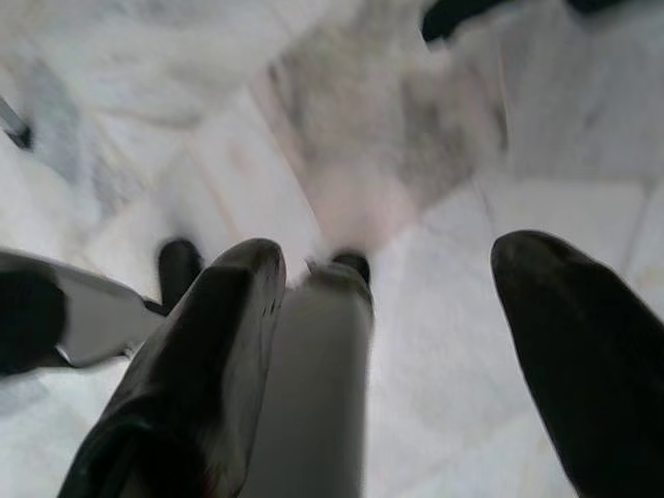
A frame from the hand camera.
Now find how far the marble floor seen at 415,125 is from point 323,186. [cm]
Around 15.2 cm.

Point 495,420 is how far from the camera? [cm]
Point 495,420 sits about 60.3 cm away.

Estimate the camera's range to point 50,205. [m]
Maybe 0.619 m.

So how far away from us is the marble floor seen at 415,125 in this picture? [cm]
57.7 cm, roughly.

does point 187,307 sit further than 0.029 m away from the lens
Yes.

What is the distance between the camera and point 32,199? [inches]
Looks like 24.4 in.

